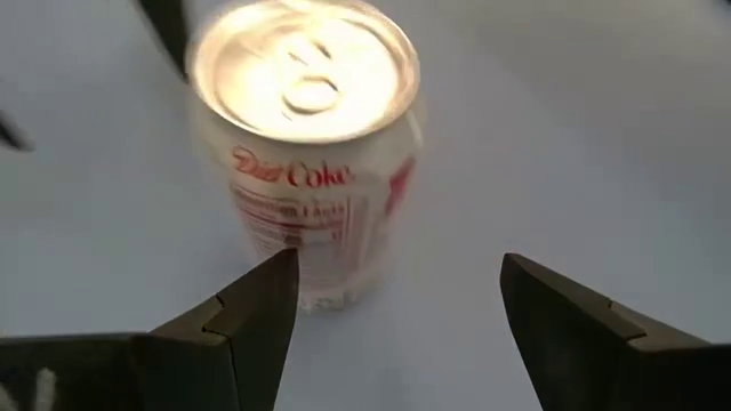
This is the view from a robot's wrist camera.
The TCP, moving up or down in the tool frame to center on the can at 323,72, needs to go 5.5 centimeters up.
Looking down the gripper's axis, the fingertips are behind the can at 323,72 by 0.9 centimeters.
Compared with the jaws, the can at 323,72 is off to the left.
